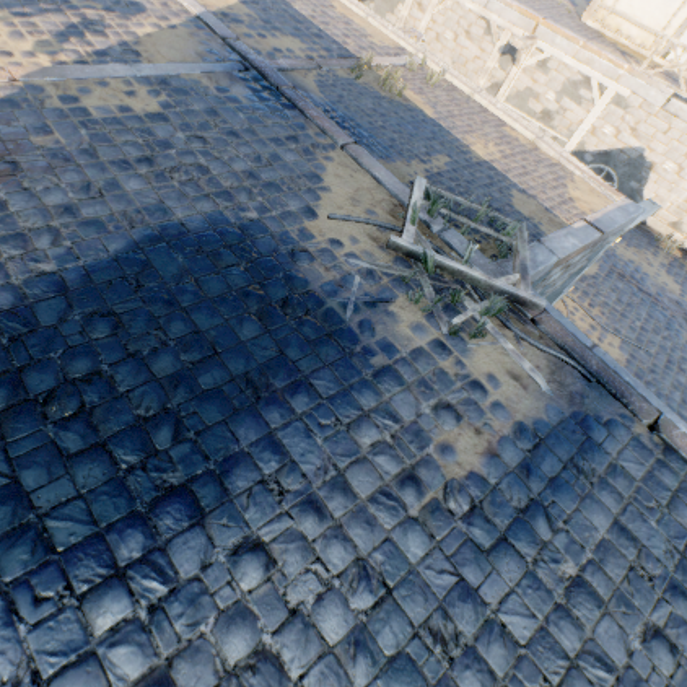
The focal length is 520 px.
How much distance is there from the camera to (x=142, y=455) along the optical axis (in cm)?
335

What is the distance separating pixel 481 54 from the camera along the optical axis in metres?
16.5

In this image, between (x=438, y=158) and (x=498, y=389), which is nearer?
(x=498, y=389)

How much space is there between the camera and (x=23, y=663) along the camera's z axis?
2.57 metres

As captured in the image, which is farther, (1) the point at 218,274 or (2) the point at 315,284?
(2) the point at 315,284

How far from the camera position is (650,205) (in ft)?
31.6

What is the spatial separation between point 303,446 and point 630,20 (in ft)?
65.0

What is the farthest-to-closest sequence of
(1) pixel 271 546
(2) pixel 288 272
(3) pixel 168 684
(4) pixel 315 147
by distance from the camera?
(4) pixel 315 147 → (2) pixel 288 272 → (1) pixel 271 546 → (3) pixel 168 684

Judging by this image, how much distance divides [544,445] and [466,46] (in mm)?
16307

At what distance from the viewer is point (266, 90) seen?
6920mm

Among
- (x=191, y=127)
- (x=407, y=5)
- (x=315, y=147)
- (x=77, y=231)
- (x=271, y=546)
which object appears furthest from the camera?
(x=407, y=5)

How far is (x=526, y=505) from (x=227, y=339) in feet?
8.60

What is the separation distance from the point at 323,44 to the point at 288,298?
6305 millimetres

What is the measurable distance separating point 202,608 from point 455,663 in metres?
1.52

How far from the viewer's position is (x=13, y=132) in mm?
4691

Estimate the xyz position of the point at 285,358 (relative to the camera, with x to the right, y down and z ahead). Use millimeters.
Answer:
(-480, 103, 4211)

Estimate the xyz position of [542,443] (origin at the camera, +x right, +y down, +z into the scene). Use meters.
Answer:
(1.67, 0.81, 4.64)

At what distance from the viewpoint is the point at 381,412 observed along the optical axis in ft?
13.9

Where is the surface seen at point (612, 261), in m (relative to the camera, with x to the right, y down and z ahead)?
(7.15, -2.29, 14.27)

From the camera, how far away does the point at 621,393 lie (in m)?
5.34

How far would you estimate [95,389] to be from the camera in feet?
11.4

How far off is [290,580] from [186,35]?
7443mm
